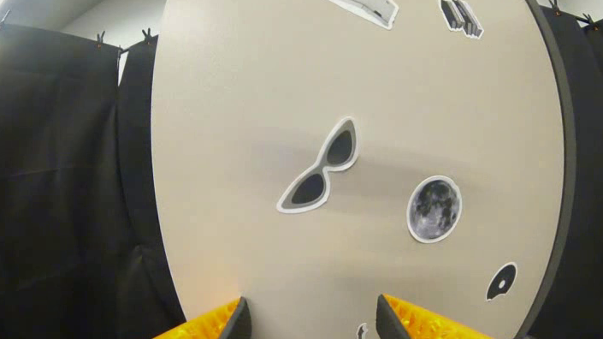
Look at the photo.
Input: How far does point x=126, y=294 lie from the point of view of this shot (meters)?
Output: 0.811 meters
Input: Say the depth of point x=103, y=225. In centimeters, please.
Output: 82.3 centimeters
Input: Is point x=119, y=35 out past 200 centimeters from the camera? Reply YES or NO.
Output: NO
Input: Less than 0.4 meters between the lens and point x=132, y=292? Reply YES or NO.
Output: NO
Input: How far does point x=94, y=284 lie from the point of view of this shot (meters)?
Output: 0.720 meters
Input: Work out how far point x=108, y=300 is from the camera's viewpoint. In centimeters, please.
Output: 74.0 centimeters
